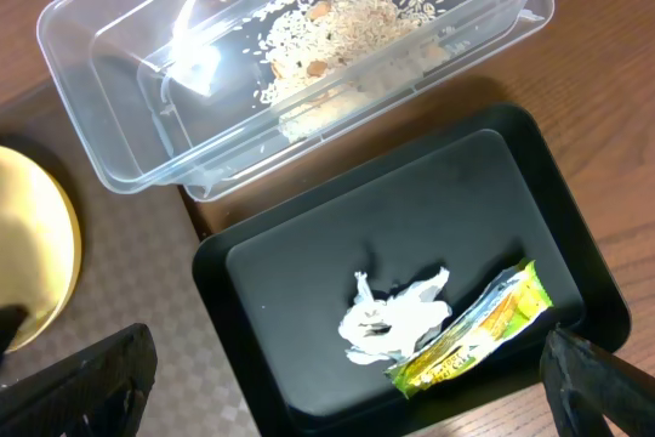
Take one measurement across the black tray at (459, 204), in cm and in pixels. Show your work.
Real span ≈ 27.8 cm
Opposite edges: (234, 370), (580, 216)
Apparent span = √((580 − 234)² + (370 − 216)²) = 379 px
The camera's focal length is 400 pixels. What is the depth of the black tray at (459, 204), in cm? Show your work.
Distance = focal length × real span ÷ apparent span = 400 × 27.8 ÷ 379 = 29.3 cm
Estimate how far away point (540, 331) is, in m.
0.300
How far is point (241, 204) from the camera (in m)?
0.333
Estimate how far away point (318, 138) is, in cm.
32.4
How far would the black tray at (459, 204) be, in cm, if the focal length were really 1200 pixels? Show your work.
Distance = focal length × real span ÷ apparent span = 1200 × 27.8 ÷ 379 = 88.0 cm
